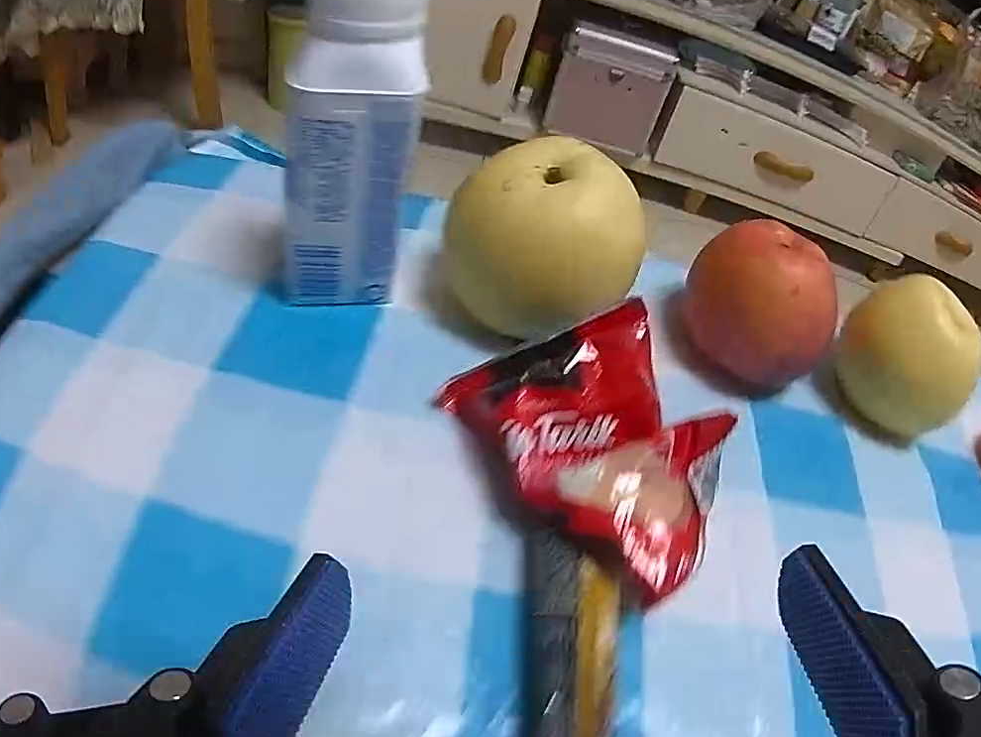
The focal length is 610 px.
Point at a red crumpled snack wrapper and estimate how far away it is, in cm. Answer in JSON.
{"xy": [601, 440], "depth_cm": 19.1}
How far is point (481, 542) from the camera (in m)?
0.189
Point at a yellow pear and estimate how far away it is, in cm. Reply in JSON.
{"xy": [541, 234], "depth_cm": 21.0}
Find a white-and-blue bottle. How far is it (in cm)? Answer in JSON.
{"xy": [353, 134], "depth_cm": 17.8}
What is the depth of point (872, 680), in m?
0.072
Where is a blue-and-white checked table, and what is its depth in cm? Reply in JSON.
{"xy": [126, 501], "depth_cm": 15.6}
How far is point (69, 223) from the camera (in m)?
0.213
